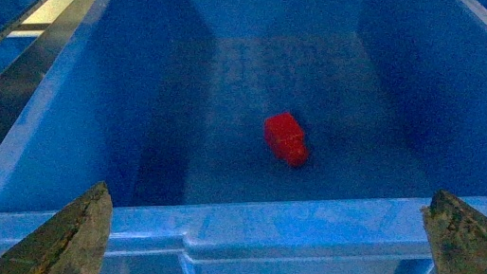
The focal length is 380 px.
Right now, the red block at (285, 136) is 31.3cm from the gripper tips.
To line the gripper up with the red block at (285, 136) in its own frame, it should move 4.2cm to the right and 15.7cm down.
